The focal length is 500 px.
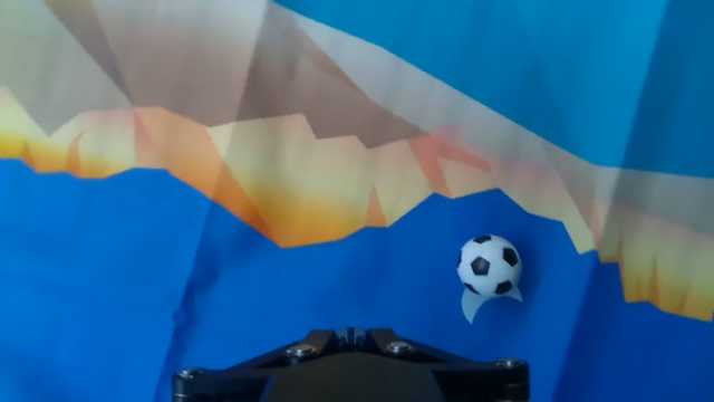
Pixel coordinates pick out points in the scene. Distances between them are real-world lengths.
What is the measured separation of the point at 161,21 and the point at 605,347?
1.095 feet

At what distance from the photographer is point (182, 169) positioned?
1.025 feet

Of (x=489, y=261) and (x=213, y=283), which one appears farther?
(x=213, y=283)

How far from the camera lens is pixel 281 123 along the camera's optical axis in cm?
31.1

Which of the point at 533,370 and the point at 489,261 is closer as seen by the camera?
the point at 489,261

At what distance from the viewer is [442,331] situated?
0.995 feet

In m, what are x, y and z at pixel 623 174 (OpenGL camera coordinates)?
(0.156, 0.013, -0.302)

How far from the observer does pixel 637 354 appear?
0.30m

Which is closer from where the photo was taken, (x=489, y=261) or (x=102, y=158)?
(x=489, y=261)

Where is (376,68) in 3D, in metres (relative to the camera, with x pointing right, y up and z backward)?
(0.010, 0.079, -0.310)

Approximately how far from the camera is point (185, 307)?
12.18 inches

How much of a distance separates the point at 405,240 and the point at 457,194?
42 mm

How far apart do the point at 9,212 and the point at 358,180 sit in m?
0.22

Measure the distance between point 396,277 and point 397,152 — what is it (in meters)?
0.08

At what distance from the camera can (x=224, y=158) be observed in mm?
312

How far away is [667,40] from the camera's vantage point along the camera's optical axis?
0.998ft

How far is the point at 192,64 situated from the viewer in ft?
1.03

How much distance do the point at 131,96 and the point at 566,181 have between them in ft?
0.89

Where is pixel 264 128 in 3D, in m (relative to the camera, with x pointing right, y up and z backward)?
(-0.059, 0.042, -0.311)

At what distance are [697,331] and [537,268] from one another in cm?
10.0

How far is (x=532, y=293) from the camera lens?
30.2cm
